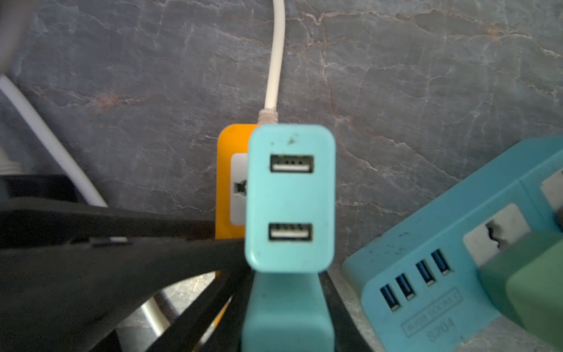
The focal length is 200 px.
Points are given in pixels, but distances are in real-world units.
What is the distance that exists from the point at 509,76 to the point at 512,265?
12.5cm

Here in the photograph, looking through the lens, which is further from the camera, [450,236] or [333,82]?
[333,82]

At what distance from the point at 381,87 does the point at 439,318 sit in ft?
0.422

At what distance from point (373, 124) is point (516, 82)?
10.6cm

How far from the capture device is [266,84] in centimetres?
13.5

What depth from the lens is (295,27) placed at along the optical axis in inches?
5.39

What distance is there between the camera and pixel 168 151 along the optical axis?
132 mm

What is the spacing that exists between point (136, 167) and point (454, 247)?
19.1cm

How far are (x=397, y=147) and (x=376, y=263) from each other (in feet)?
0.236

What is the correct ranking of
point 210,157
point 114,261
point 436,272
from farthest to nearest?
point 210,157 → point 436,272 → point 114,261

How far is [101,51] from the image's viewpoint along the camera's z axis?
0.134m

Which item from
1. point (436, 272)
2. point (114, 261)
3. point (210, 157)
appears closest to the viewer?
point (114, 261)

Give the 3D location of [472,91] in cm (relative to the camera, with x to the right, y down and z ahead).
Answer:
(13.1, -5.1, 13.7)

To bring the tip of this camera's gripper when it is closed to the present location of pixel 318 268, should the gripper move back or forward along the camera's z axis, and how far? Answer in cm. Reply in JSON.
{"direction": "back", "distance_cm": 3.9}

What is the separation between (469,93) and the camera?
0.449ft

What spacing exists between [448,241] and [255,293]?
10.0 centimetres

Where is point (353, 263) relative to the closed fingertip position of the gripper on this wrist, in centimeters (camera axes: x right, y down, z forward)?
(4.3, 0.3, 2.6)

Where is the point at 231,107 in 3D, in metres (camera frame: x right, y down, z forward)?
(-0.035, -0.039, 0.134)

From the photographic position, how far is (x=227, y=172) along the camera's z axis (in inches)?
3.98

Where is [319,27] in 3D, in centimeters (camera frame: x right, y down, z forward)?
(2.5, -9.2, 13.7)

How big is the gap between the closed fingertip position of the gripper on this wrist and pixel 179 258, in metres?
0.050

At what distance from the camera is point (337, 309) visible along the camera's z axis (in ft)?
0.223

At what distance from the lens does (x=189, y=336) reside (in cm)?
7.0

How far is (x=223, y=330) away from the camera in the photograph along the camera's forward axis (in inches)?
2.42

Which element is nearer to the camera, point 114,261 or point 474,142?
point 114,261

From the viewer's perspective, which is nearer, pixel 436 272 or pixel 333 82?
pixel 436 272

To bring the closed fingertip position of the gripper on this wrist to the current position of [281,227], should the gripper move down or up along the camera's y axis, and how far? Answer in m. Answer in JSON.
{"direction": "up", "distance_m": 0.035}
